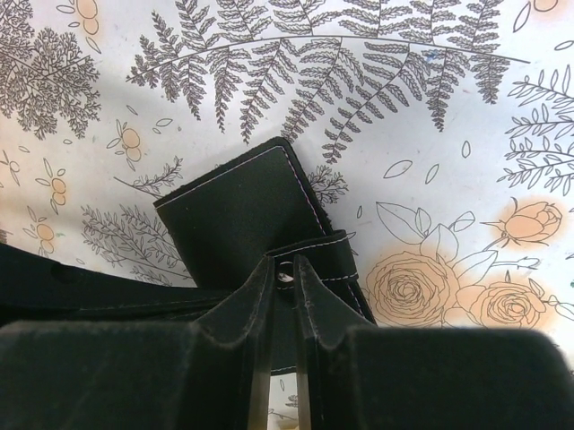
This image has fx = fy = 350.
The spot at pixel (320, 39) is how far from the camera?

Roughly 136 mm

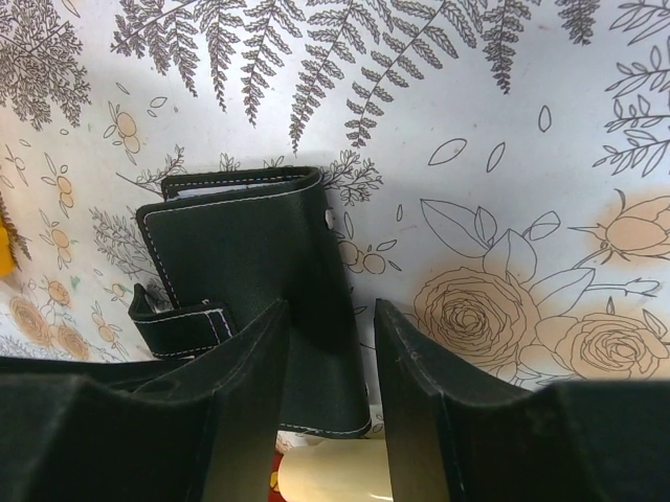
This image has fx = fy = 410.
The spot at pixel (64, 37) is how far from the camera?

Roughly 160 mm

